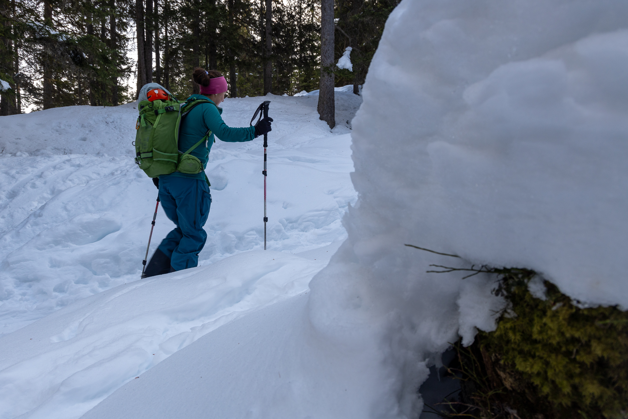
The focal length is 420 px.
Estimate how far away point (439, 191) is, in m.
1.36
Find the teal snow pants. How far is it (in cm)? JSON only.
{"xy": [186, 219], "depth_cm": 325.2}
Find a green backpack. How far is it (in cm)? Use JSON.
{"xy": [164, 138], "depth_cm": 312.9}
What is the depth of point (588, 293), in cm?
116.5
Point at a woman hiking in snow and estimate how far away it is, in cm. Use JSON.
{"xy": [194, 187], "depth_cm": 321.9}
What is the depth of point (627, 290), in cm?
113.3
